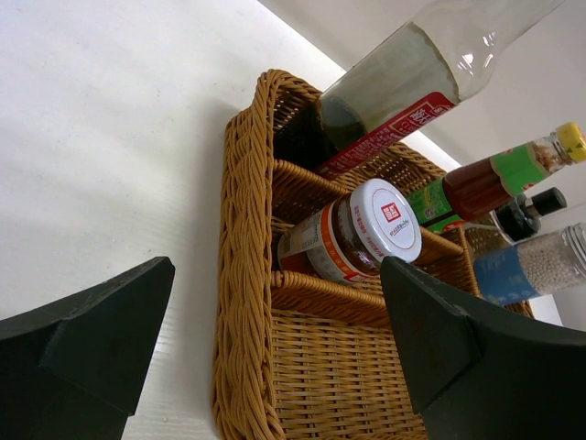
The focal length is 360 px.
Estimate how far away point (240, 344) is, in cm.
19.8
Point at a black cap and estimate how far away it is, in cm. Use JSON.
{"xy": [550, 201], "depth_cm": 37.1}
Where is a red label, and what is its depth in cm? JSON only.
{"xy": [432, 105], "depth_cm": 22.6}
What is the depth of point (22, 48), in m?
0.235
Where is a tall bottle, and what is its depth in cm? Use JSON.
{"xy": [438, 60], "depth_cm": 21.3}
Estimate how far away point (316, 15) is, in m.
0.495
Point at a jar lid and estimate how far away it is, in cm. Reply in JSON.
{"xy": [383, 217], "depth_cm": 23.1}
